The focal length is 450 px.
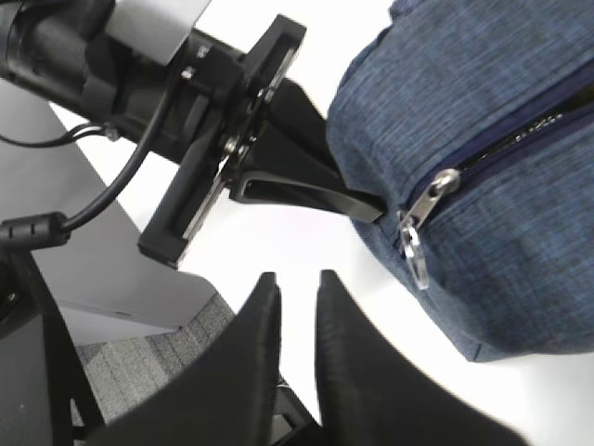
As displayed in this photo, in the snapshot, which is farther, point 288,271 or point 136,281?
point 136,281

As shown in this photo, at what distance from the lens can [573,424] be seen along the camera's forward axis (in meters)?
0.259

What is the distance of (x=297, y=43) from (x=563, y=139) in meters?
0.155

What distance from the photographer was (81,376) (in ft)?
1.461

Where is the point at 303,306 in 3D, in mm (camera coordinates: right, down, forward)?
(4, 78, 355)

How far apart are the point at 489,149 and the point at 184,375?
0.105 meters

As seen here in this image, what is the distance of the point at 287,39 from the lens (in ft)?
0.783

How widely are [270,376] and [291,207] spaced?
30.6 cm

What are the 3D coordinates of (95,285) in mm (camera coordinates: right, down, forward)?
(-436, 170, 982)

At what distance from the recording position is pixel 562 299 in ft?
0.419

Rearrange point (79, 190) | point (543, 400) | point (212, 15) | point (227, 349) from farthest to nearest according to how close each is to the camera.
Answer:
point (79, 190)
point (212, 15)
point (543, 400)
point (227, 349)

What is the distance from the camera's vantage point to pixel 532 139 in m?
0.128

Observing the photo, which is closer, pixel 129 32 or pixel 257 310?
pixel 257 310

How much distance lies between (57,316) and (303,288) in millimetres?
247

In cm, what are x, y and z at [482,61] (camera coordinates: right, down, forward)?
(5.4, -4.2, 13.5)

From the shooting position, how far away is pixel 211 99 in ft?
0.619

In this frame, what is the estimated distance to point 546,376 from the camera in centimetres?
27.2

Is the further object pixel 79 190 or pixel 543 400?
pixel 79 190

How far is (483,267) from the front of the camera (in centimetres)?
14.4

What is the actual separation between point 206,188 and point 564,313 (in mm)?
143

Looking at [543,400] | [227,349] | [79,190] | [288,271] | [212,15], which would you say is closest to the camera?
[227,349]

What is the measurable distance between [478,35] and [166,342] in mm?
1416

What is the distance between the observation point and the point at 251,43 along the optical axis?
0.497m
